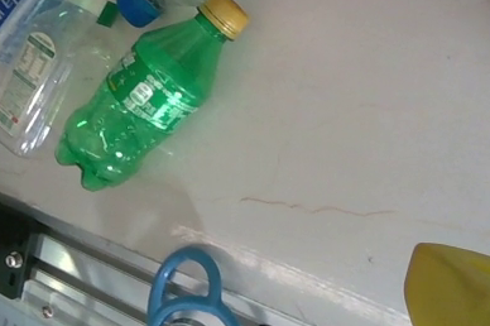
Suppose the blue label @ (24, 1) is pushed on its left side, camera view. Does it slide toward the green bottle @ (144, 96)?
Yes

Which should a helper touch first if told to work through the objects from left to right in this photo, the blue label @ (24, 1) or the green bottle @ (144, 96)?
The blue label

